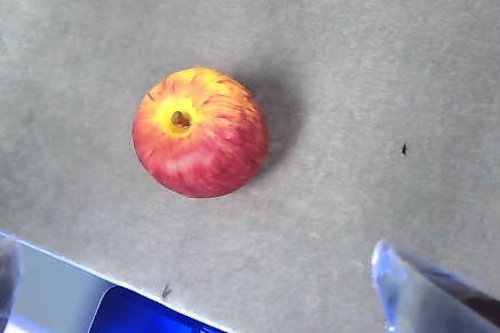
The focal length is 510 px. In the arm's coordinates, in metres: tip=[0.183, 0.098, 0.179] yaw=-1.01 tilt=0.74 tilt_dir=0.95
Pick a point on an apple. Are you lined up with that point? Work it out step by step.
Apple: pixel (198, 132)
Going straight down, the gripper lands at: (297, 289)
Offset right in the image ≈ -0.037 m
Offset up in the image ≈ 0.075 m
Image right, in the arm's axes = (cos(yaw), sin(yaw)) = (cos(-1.01), sin(-1.01)) = (0.532, -0.847)
Image up, in the arm's axes = (-sin(yaw), cos(yaw)) = (0.847, 0.532)
Move = offset right · image right + offset up · image up = -0.037 · (0.532, -0.847) + 0.075 · (0.847, 0.532) = (0.044, 0.071) m
New position = tip + move = (0.183, 0.098) + (0.044, 0.071) = (0.227, 0.169) m
Length of the move = √(0.044² + 0.071²) = 0.084 m
Lined up (within 0.02 m)? 0.084 ≥ 0.02, so no
